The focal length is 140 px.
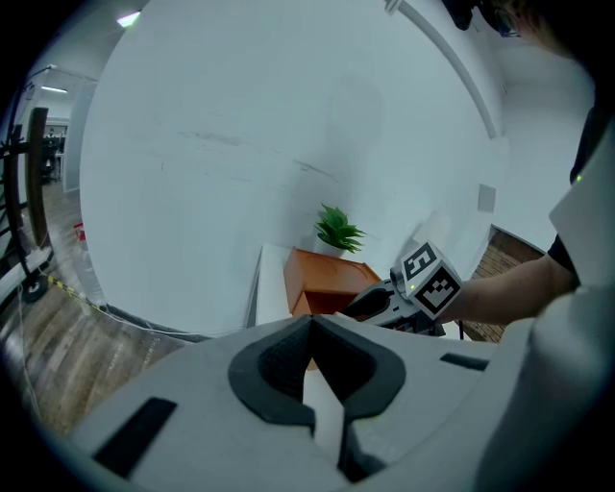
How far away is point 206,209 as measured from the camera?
15.87 inches

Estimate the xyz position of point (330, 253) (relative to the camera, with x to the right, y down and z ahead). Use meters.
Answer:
(0.065, 0.025, 0.429)

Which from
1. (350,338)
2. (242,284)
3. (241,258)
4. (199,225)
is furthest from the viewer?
(242,284)

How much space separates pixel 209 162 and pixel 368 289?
543 mm

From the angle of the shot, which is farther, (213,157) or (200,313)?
(200,313)

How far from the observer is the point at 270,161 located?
1.298 feet

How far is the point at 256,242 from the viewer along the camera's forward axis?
49.0 centimetres

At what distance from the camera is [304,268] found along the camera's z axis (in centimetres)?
30.4

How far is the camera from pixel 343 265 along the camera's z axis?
393 millimetres

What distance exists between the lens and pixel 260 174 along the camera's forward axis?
0.404m

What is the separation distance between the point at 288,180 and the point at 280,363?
1.500ft

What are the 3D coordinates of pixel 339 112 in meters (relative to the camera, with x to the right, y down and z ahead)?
(0.101, -0.426, 0.368)

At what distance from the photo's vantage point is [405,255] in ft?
2.349

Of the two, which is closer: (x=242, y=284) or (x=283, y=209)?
(x=283, y=209)

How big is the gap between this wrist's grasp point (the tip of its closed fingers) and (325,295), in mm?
180

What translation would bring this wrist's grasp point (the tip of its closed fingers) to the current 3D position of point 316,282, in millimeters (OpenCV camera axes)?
(8, 21, 171)

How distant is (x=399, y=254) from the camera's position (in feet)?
2.298

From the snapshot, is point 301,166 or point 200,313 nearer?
point 301,166

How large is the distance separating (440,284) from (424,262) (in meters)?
0.037

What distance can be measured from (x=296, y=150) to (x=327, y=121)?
140 millimetres

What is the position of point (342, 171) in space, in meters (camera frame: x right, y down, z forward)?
(0.116, -0.250, 0.457)

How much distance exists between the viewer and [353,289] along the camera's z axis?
30.4 cm

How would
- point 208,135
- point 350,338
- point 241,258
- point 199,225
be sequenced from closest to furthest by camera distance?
point 350,338 < point 208,135 < point 199,225 < point 241,258

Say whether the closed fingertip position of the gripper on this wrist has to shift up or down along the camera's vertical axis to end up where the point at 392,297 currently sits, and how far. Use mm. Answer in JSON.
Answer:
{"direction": "down", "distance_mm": 35}

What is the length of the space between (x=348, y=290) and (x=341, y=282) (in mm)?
28

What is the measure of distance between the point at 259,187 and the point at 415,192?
0.665 metres

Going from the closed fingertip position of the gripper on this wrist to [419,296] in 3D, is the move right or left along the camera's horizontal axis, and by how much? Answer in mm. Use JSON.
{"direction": "right", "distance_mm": 135}
